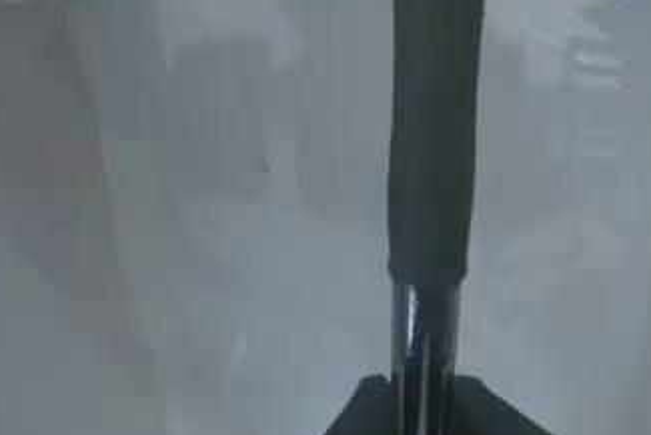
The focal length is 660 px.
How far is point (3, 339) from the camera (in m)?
0.173
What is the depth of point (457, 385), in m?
0.102
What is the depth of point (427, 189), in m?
0.088
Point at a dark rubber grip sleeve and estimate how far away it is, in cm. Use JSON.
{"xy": [435, 1], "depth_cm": 8.0}
